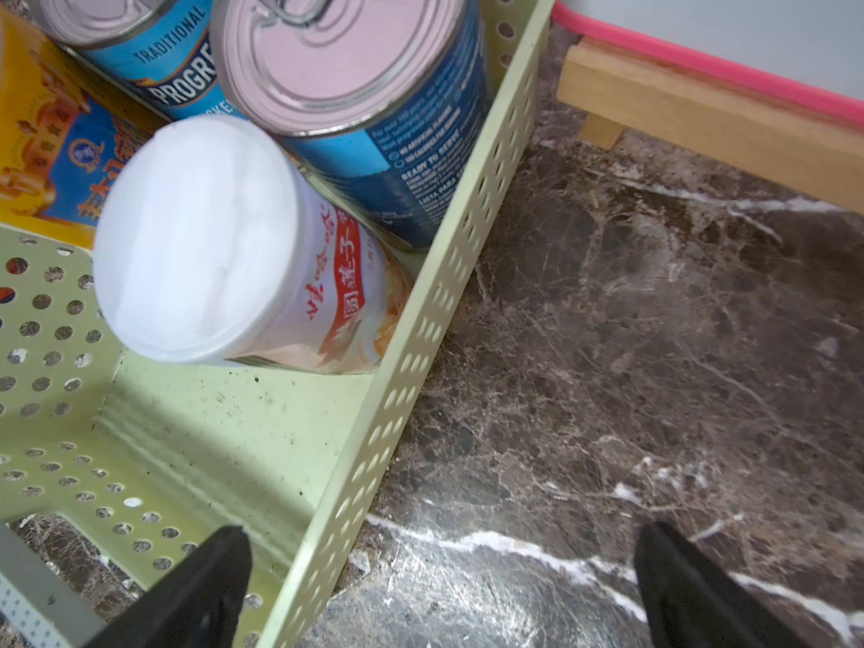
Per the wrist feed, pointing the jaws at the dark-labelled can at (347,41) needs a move up.
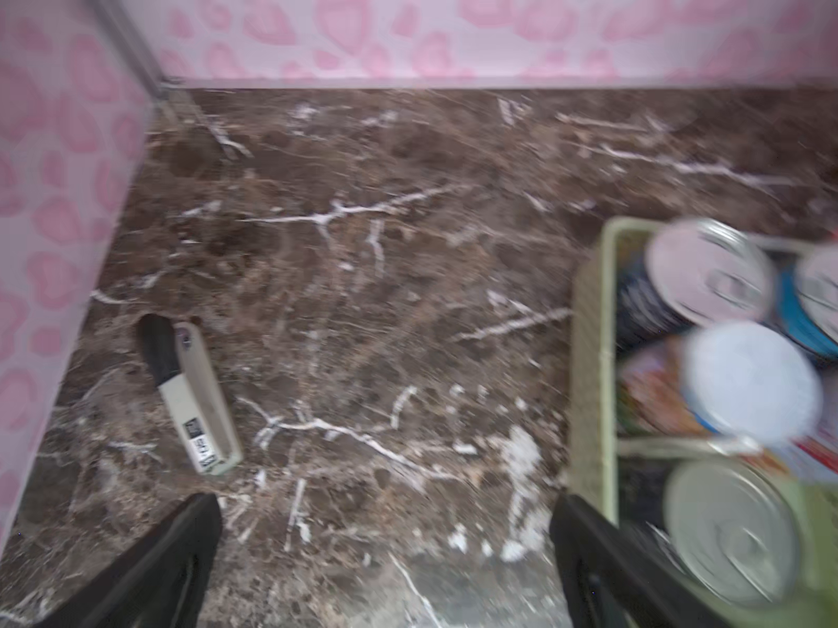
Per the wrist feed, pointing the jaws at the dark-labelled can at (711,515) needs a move down.
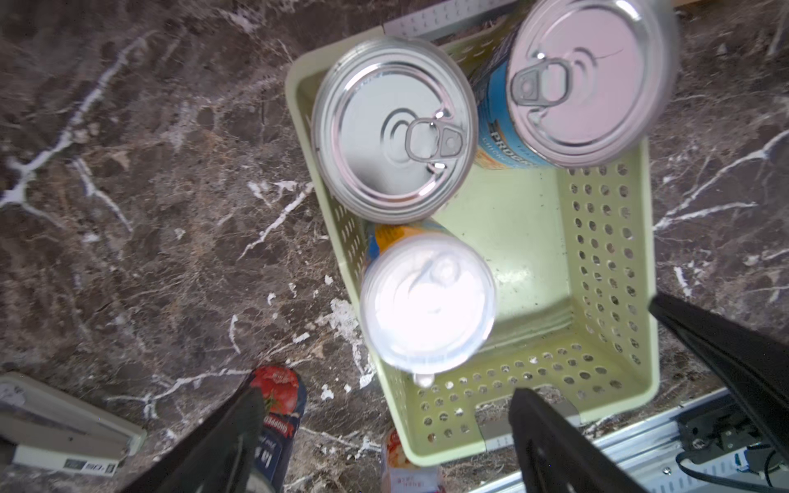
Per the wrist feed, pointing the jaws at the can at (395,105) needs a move up.
